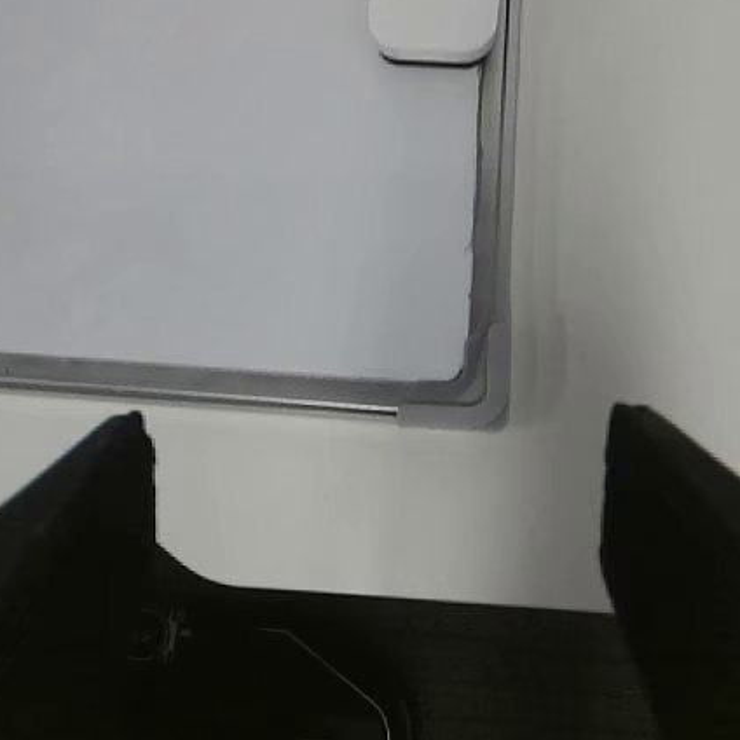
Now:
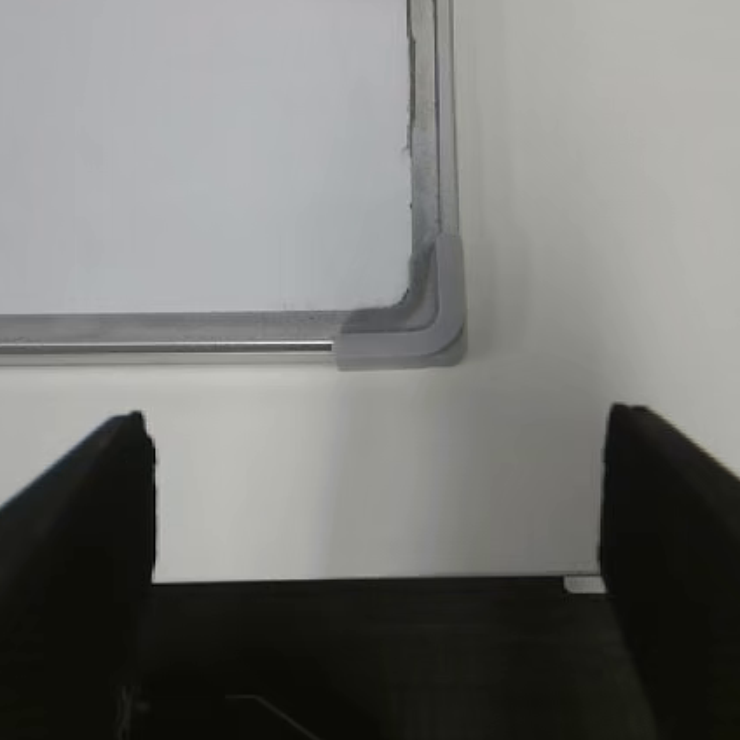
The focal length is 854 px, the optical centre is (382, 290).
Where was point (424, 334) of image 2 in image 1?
[476, 408]
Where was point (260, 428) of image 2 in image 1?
[338, 471]
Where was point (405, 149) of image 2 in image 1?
[467, 246]
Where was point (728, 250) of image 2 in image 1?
[730, 352]
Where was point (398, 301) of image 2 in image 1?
[454, 377]
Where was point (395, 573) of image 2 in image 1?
[439, 596]
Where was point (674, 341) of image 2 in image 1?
[678, 426]
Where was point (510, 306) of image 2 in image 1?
[546, 385]
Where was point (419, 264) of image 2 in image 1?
[473, 347]
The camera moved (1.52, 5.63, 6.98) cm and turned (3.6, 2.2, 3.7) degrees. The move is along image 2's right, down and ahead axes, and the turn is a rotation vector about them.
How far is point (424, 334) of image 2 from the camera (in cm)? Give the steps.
Same point in image 1: (476, 408)
Lens distortion: small
With the camera's turn undone = (476, 408) rotated by (-3.6, -2.2, -3.7) degrees = (453, 457)
Shift in y = 457 - 334 = 123 px
Pixels from centre = 457 - 290 = 167 px
Depth = (focal length × move down - pixels from centre × move ahead) / shift = (854 × 5.63 - 167 × 6.98) / 123 = (4808.02 - 1165.66) / 123 = 3642.36 / 123 = 29.6 cm
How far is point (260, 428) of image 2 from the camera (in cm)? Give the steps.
Same point in image 1: (338, 471)
Lens distortion: small
With the camera's turn undone = (338, 471) rotated by (-3.6, -2.2, -3.7) degrees = (318, 532)
Shift in y = 532 - 428 = 104 px
Pixels from centre = 532 - 290 = 242 px
Depth = (focal length × move down - pixels from centre × move ahead) / shift = (854 × 5.63 - 242 × 6.98) / 104 = (4808.02 - 1689.16) / 104 = 3118.86 / 104 = 30.0 cm
